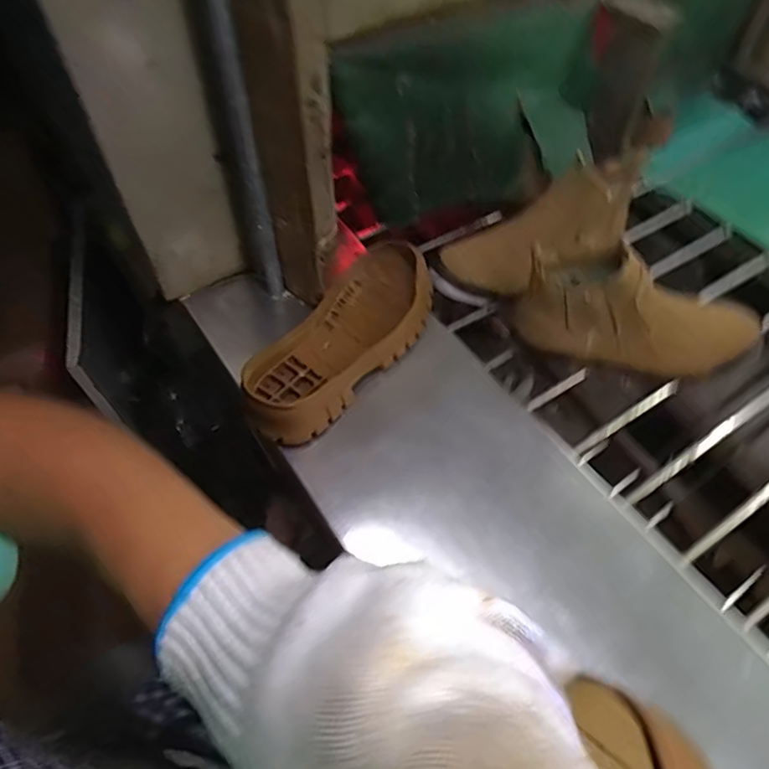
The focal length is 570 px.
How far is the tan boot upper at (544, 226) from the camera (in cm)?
70.7
